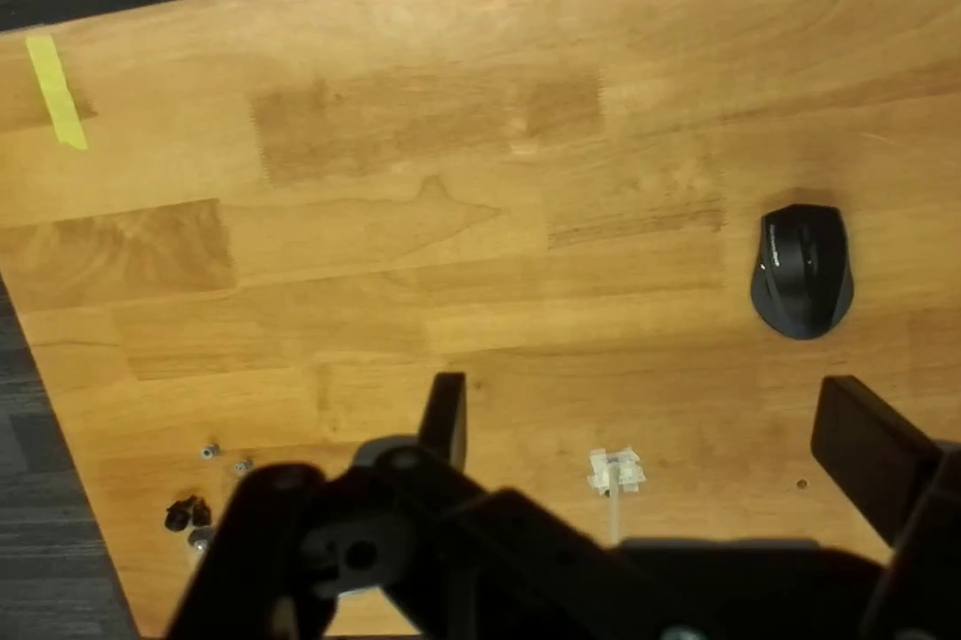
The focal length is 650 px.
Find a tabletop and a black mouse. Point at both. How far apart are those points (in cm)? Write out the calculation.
Tabletop: pixel (343, 320), depth ~ 56.6 cm
Black mouse: pixel (802, 276), depth ~ 46.3 cm
Gap across the image ~ 35.3 cm
Depth gap = 56.6 - 46.3 = 10.3 cm
Distance = sqrt(gap across the image**2 + depth gap**2) = sqrt(35.3**2 + 10.3**2) = 36.8 cm
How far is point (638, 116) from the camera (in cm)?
47.8
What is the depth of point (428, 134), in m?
0.504
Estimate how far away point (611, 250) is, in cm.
51.3
